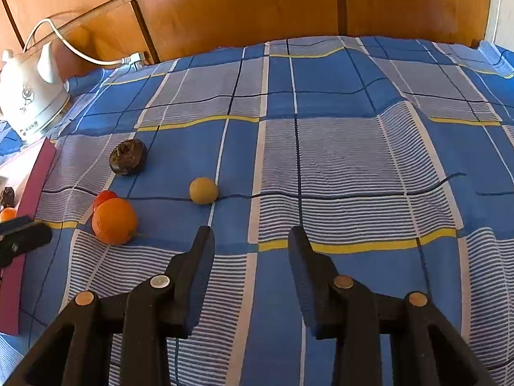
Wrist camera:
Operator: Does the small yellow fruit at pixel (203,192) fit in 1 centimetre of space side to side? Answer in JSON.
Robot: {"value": false}
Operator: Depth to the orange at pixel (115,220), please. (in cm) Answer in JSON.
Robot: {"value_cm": 18.6}
